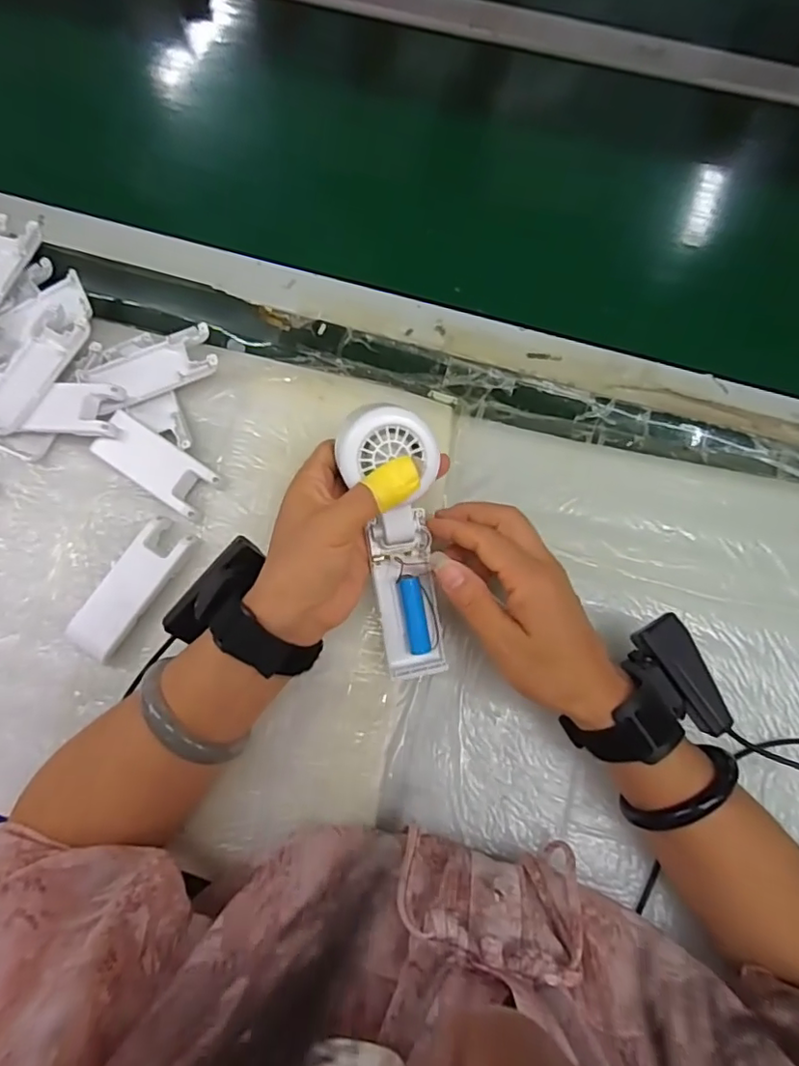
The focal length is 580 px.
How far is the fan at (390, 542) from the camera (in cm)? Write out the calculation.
Endpoints: (374, 405), (442, 671)
Actual size: about 16.8 cm
Apparent size = sqrt((442 - 374)^2 + (671 - 405)^2) = 275 px
Depth = focal length * actual size / apparent size = 580 * 16.8 / 275 = 35.4 cm
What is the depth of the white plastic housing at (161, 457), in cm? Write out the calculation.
Endpoints: (91, 443), (194, 513)
Actual size: about 9.1 cm
Apparent size = sqrt((194 - 91)^2 + (513 - 443)^2) = 125 px
Depth = focal length * actual size / apparent size = 580 * 9.1 / 125 = 42.2 cm
